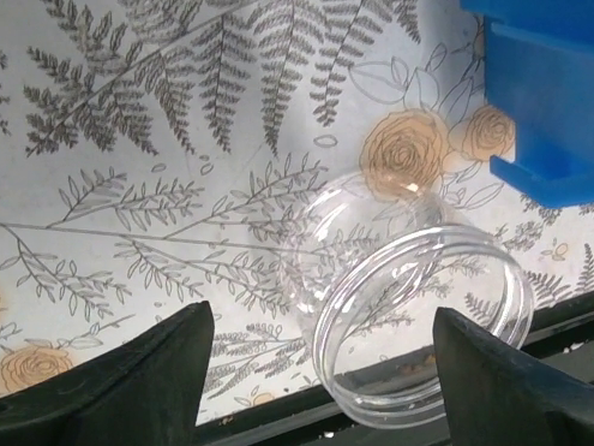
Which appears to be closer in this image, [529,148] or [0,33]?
[0,33]

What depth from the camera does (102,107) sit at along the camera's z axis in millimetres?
175

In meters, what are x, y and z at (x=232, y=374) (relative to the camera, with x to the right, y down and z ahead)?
(-0.030, 0.072, 0.243)

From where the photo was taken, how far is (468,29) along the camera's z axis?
196mm

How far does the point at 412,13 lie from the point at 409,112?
0.036 m

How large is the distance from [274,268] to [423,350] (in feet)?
0.347

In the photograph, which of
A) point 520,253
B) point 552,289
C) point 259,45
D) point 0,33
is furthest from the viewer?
point 552,289

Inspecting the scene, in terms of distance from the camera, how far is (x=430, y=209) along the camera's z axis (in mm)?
230

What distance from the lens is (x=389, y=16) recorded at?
0.185m

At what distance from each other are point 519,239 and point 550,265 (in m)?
0.032

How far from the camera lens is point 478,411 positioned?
0.101 metres

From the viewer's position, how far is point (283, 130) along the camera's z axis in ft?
0.638

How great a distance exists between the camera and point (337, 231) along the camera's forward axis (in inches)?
8.73

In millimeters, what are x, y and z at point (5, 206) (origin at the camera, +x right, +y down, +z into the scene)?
(-99, -5, 181)

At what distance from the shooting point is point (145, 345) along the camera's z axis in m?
0.108

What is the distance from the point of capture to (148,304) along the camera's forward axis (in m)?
0.213

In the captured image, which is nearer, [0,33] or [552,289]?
[0,33]

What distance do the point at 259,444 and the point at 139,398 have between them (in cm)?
20.9

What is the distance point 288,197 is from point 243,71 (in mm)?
52

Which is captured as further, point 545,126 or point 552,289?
point 552,289

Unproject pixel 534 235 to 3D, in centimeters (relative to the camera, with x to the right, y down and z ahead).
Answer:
(12.1, 0.6, 25.5)

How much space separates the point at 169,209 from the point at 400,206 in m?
0.097

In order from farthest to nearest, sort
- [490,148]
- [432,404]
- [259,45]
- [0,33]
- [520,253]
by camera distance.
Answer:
1. [520,253]
2. [490,148]
3. [432,404]
4. [259,45]
5. [0,33]
